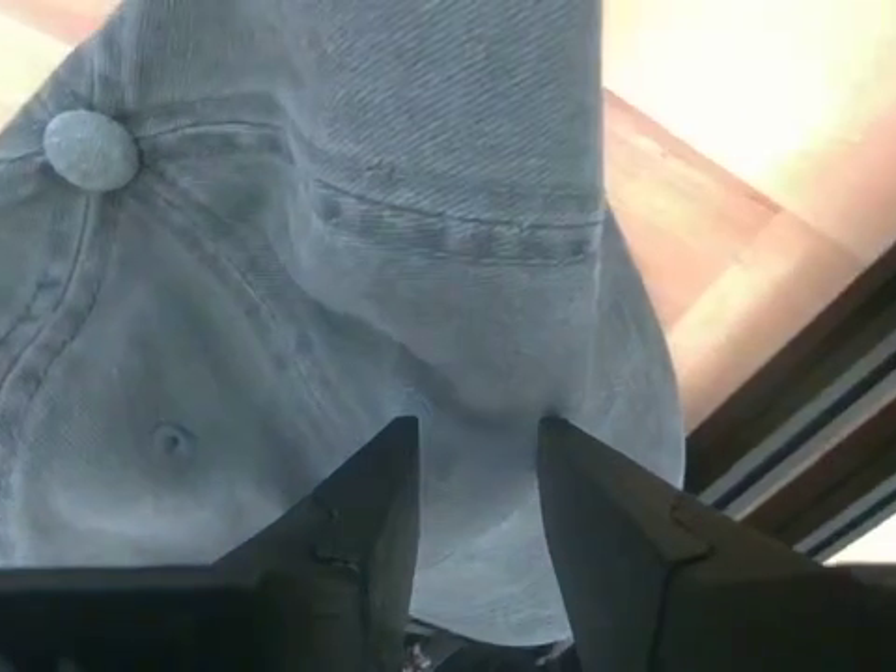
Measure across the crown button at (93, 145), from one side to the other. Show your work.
Physical size ~ 1.4 cm
Edge pixels: (71, 184), (108, 119)
Size in the image = sqrt((108 - 71)**2 + (184 - 119)**2) = 75 px
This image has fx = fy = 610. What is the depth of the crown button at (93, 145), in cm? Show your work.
Depth = focal length * physical size / size in the image = 610 * 1.4 / 75 = 11.4 cm
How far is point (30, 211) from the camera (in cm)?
11.5
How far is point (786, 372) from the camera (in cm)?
19.6
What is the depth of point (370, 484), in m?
0.075
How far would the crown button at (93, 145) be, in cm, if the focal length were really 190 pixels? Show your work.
Depth = focal length * physical size / size in the image = 190 * 1.4 / 75 = 3.5 cm
